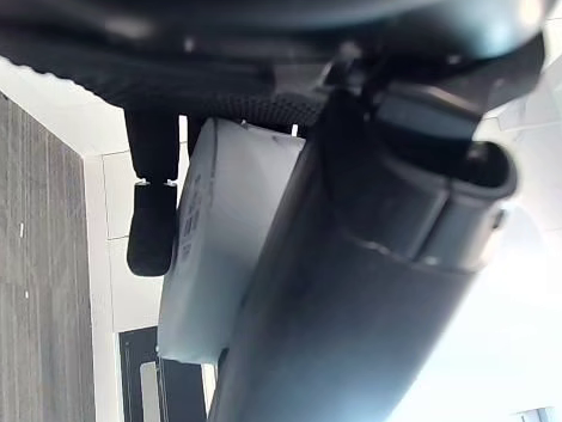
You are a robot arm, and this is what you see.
### In three-dimensional space, how far apart are the point at <232, 299> and the point at <185, 73> in inches? A rough figure will do. Tell me briefly.
Around 2 in, point to point.

### Give the depth of the point at <170, 110> relative to the camera. (Unit: inches) A rough figure will do. Tell me briefly.
4 in, roughly.

### distance from camera to the point at <264, 361> in inches? A rough figure will do. Tell me briefly.
Somewhere near 3 in.

### depth from camera for the point at <185, 73>
(Unit: inches) A rough figure will do. Tell me briefly.
About 2 in from the camera.

### Report the point-to-point distance between the point at <234, 315> and the point at <276, 378>. (Unit: inches) A rough figure will do. Tell me briefly.
approx 1 in

### Work out how far the point at <234, 315> is from the camera's viewpoint. (Unit: inches) A rough figure will do. Answer in a sentence.
It's 3 in away.

### How much distance lies between the point at <264, 361> and the point at <193, 323>, point to point in inches? A rough figure will do. Tell me briefly.
Close to 1 in.

### Give me the range from the camera to the point at <276, 378>. (Unit: inches) A rough figure will do. Answer in a sentence.
I'd estimate 3 in.

